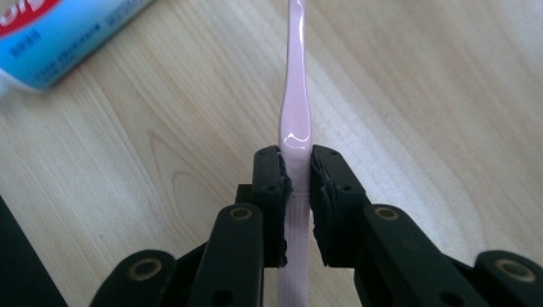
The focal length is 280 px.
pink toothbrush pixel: (295,115)
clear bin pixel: Can't see any clear bin.
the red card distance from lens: Not in this picture.
